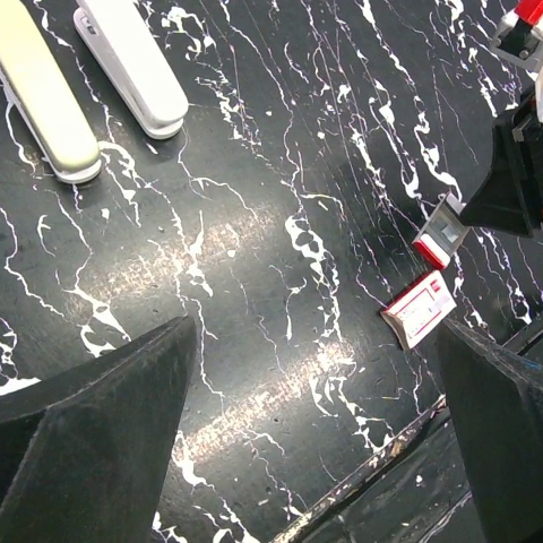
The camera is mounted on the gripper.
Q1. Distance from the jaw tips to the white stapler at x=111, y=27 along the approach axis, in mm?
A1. 219

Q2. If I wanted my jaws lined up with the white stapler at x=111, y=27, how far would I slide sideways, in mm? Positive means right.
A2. -133

